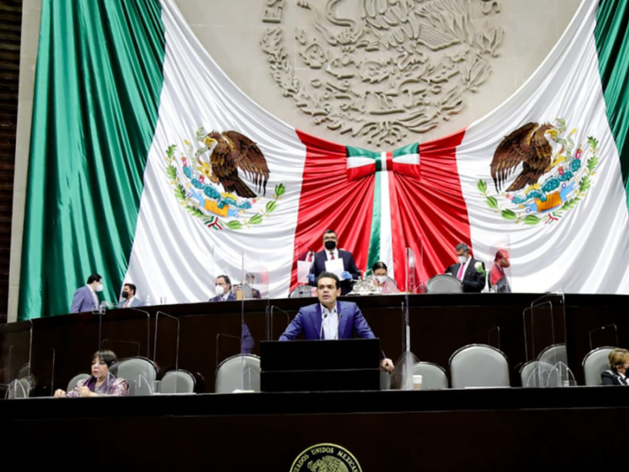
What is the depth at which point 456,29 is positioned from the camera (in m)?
11.1

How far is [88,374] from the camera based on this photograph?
743 centimetres

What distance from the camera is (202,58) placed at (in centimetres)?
1086

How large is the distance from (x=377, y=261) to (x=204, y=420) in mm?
6306

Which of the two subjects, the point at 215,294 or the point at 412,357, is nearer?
the point at 412,357

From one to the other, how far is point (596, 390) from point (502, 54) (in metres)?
7.76

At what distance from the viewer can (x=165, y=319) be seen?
8014mm

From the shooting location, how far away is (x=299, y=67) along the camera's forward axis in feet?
36.4

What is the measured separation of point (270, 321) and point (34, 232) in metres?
4.18

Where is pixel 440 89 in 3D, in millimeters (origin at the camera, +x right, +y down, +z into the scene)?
(1564, -1816, 11026)

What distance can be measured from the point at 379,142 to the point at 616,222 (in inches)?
116

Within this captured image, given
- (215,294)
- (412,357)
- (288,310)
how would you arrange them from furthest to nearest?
(215,294) > (288,310) > (412,357)

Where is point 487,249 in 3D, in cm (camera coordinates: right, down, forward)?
(202, 16, 1034)

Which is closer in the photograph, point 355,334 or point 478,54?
point 355,334

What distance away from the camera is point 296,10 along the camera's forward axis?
1119cm

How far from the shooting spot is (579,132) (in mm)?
10424

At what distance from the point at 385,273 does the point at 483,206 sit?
1.93 meters

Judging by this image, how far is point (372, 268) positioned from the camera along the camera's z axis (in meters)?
10.1

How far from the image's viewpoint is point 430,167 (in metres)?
10.7

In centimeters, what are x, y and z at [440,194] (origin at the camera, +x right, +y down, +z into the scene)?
(149, -50, 1058)

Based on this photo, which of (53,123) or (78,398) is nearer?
(78,398)

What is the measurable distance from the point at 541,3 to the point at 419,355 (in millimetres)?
5751

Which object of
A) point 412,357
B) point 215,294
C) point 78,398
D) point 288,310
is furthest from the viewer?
point 215,294
